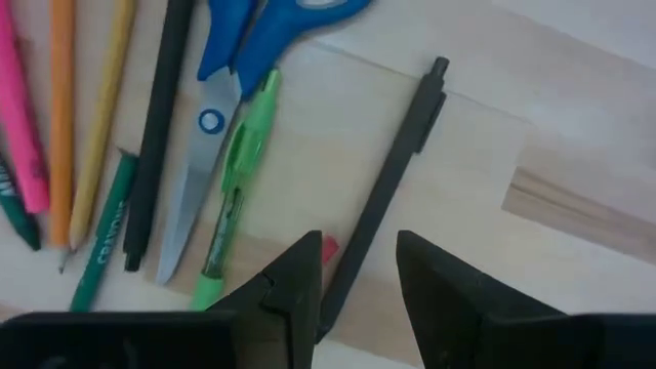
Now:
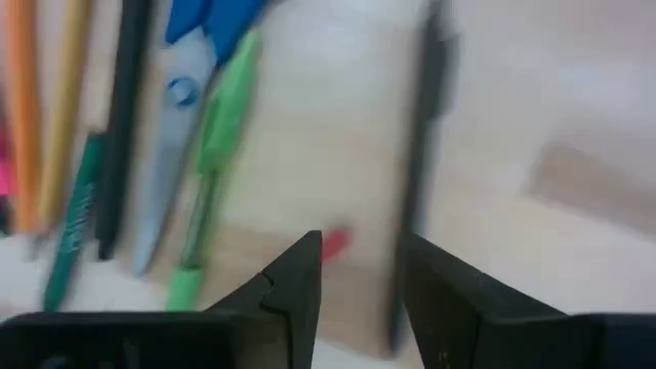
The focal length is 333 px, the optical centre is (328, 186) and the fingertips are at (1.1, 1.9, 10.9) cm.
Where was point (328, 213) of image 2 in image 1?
[327, 223]
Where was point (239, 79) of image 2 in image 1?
[263, 112]
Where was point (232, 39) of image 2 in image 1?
[256, 76]
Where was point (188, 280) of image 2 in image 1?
[209, 289]
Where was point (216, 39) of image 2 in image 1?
[242, 76]
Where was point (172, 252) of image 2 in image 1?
[195, 262]
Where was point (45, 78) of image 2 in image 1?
[83, 103]
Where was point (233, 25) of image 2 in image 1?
[258, 65]
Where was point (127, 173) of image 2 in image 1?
[157, 191]
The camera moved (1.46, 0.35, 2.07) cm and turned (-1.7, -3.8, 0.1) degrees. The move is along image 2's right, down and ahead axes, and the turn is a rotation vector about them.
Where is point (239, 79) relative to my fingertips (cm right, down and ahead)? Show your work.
In image 1: (263, 112)
Lens distortion: small
Without the rotation = (263, 112) rotated by (1.7, 3.8, -0.1) degrees = (285, 103)
Disparity in x = 285 − 239 = 46 px
Pixels from centre = 285 − 328 = -43 px
Depth = (focal length × move right − pixels from centre × move ahead) / disparity = (333 × 1.46 − (-43) × 2.07) / 46 = (486.18 − (-89.01)) / 46 = 575.19 / 46 = 12.5 cm
Right of the camera = (x − centre x) × depth / focal length = (239 − 328) × 12.5 / 333 = -3.3 cm
Down from the camera = (y − centre y) × depth / focal length = (79 − 186) × 12.5 / 333 = -4.0 cm
From the fingertips = (right, down, depth) − fingertips = (-3.3, -4.0, 12.5) − (1.1, 1.9, 10.9) = (-4.4, -5.9, 1.6) cm
Is that point where the fingertips would close? no
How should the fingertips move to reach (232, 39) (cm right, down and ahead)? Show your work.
In image 1: (256, 76)
Lens distortion: small
Without the rotation = (256, 76) rotated by (1.7, 3.8, -0.1) degrees = (278, 66)
Disparity in x = 278 − 232 = 46 px
Pixels from centre = 278 − 328 = -50 px
Depth = (focal length × move right − pixels from centre × move ahead) / disparity = (333 × 1.46 − (-50) × 2.07) / 46 = (486.18 − (-103.5)) / 46 = 589.68 / 46 = 12.8 cm
Right of the camera = (x − centre x) × depth / focal length = (232 − 328) × 12.8 / 333 = -3.7 cm
Down from the camera = (y − centre y) × depth / focal length = (39 − 186) × 12.8 / 333 = -5.7 cm
From the fingertips = (right, down, depth) − fingertips = (-3.7, -5.7, 12.8) − (1.1, 1.9, 10.9) = (-4.8, -7.6, 1.9) cm
Is that point where the fingertips would close? no
